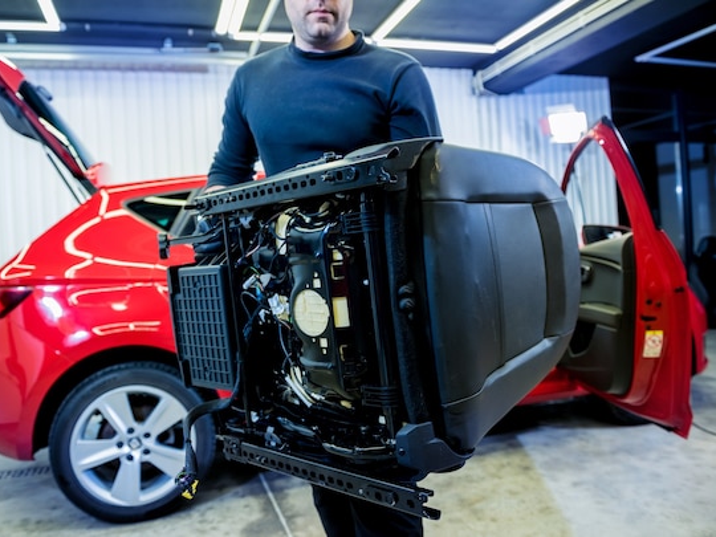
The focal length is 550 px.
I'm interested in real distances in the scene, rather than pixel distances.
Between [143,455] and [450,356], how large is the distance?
5.09 ft

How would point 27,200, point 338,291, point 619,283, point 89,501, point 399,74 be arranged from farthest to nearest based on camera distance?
point 27,200 → point 619,283 → point 89,501 → point 399,74 → point 338,291

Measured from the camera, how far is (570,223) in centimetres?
117

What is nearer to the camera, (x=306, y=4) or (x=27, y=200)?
(x=306, y=4)

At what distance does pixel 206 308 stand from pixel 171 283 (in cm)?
12

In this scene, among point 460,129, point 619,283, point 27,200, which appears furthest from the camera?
point 460,129

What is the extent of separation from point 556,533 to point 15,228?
4.40 metres

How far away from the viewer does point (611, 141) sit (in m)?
2.09

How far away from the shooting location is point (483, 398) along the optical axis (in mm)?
833

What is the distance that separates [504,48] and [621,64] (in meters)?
1.41

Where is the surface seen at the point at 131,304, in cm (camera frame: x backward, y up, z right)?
(-196, -13, -82)

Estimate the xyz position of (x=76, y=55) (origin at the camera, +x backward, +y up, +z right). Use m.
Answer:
(-4.31, 1.70, -2.25)

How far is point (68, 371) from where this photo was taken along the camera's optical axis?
1.95 metres

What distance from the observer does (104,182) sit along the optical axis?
8.27ft

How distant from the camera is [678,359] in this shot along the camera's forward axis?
2.03m

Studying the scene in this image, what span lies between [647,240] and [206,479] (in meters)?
1.97

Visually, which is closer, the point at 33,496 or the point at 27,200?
the point at 33,496

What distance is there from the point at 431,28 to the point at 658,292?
11.2 feet

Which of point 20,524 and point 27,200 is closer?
point 20,524

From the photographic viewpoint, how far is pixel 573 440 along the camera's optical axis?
259 cm

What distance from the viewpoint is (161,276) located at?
200 cm

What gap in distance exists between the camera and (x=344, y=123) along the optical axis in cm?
105

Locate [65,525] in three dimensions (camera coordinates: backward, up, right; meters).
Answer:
(-1.94, -0.92, -1.05)
